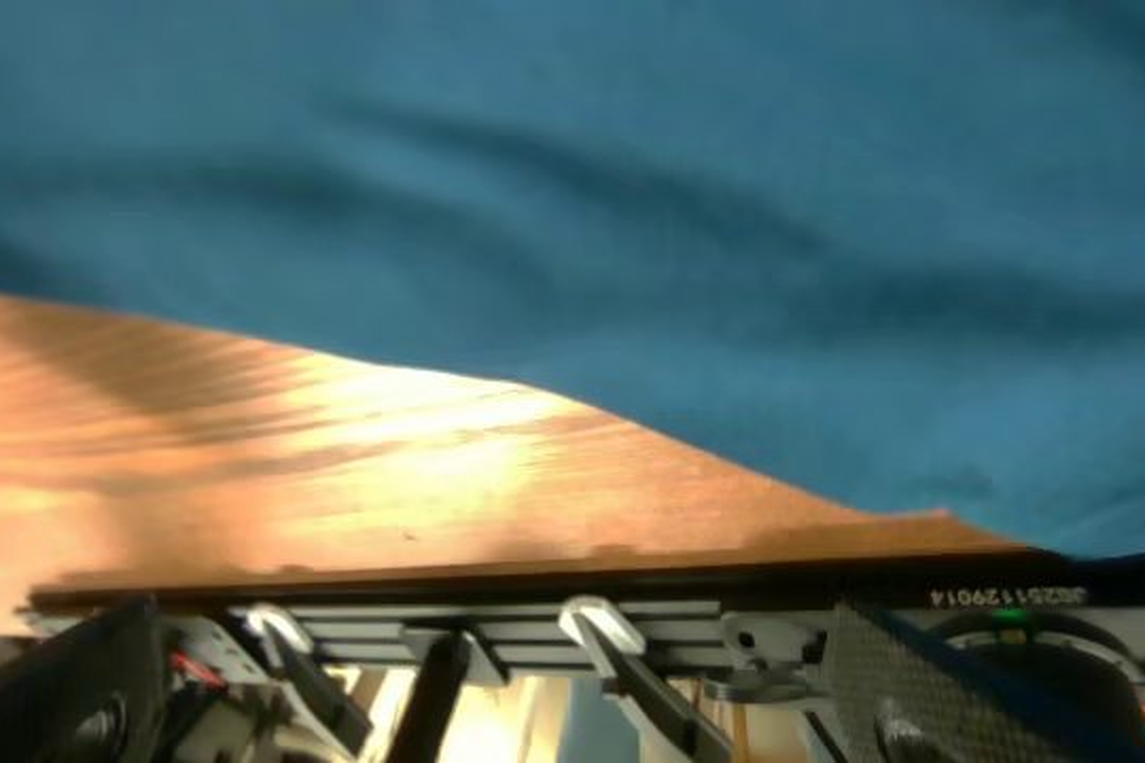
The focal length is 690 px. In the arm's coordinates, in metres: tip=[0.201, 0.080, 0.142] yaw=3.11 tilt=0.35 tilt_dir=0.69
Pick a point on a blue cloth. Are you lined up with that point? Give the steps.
Blue cloth: pixel (798, 223)
Spot straight below the gripper: (641, 209)
Gap right in the picture ≈ 0.046 m
Gap up in the picture ≈ 0.001 m
Picture right, in the arm's axes = (cos(yaw), sin(yaw)) = (cos(3.11), sin(3.11)) = (-1.000, 0.032)
Picture up, in the arm's axes = (-sin(yaw), cos(yaw)) = (-0.032, -1.000)
Move = gap right × picture right + gap up × picture up = 0.046 × (-1.000, 0.032) + 0.001 × (-0.032, -1.000) = (-0.046, 0.000) m
Goal = tip + move = (0.201, 0.080) + (-0.046, 0.000) = (0.155, 0.080) m
Length of the move = √((-0.046)² + 0.000²) = 0.046 m
Lined up (within 0.02 m)? 0.046 ≥ 0.02, so no
